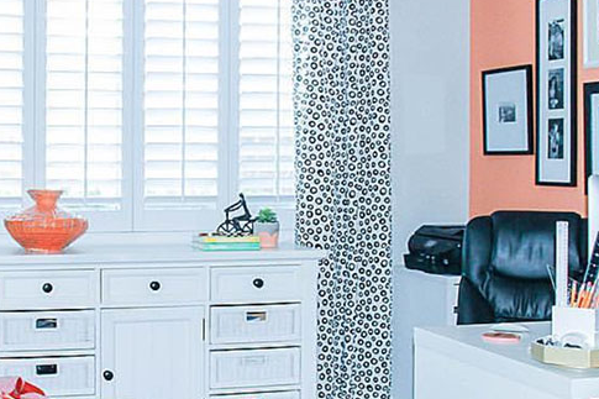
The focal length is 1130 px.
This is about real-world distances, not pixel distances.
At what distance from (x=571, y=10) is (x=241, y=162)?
166 cm

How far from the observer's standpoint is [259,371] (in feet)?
16.0

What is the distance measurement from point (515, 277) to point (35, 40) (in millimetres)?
2407

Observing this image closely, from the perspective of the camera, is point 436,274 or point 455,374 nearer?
point 455,374

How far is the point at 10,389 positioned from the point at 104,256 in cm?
96

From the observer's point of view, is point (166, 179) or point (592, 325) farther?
point (166, 179)

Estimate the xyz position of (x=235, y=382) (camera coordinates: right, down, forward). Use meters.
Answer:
(-0.28, 0.79, 4.84)

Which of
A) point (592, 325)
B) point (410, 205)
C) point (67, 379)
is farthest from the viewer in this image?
point (410, 205)

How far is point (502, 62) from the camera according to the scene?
542cm

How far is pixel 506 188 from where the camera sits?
538cm

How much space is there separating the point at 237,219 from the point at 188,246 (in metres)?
0.27

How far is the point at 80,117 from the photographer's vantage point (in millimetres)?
5135

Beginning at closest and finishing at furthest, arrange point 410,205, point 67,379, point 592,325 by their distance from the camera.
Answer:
point 592,325, point 67,379, point 410,205

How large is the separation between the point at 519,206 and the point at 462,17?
3.46ft

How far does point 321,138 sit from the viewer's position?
5.22 m

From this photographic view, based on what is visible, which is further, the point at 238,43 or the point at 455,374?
the point at 238,43

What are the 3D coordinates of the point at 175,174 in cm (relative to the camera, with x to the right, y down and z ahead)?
(-58, -12, 526)

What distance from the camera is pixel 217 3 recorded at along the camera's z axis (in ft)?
17.4

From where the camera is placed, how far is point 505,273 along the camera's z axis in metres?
4.17

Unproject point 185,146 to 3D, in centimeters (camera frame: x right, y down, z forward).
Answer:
(-53, -25, 527)

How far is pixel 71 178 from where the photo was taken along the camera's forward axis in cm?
515

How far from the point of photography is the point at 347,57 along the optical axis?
5.27 metres

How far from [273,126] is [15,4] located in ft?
4.30
